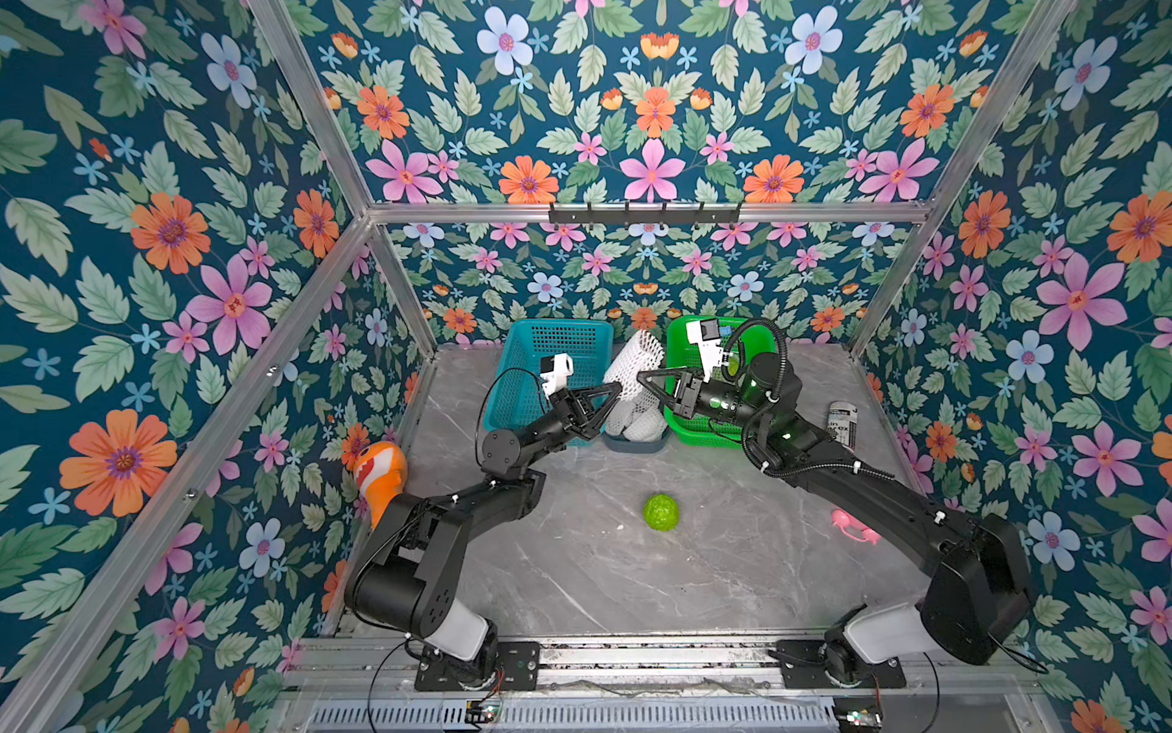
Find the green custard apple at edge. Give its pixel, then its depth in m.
(662, 512), 0.870 m
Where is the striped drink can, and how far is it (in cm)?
(843, 415), 104.1 cm
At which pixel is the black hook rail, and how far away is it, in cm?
(728, 215), 93.6 cm
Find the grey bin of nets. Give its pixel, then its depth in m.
(618, 444), 1.023 m
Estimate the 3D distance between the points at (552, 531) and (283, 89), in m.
0.908
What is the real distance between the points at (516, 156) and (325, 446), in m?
0.671
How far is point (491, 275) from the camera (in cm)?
108.8
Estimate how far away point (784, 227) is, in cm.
99.4
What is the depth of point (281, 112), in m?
0.741
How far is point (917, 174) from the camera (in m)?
0.900
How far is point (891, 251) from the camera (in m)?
1.039
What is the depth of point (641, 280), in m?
1.106
